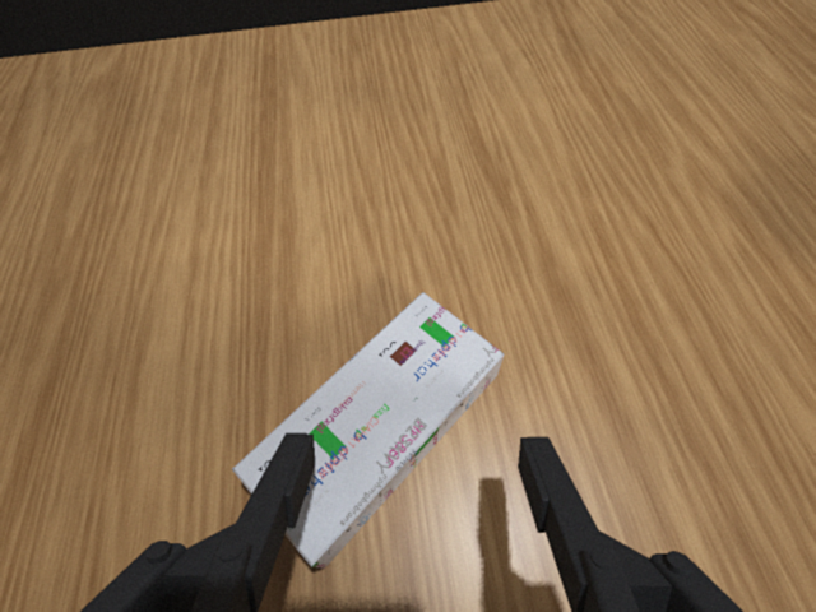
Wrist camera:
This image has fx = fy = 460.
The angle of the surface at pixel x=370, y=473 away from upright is 90 deg.
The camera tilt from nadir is 31 deg.
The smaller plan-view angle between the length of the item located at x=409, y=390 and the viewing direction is 47 deg.
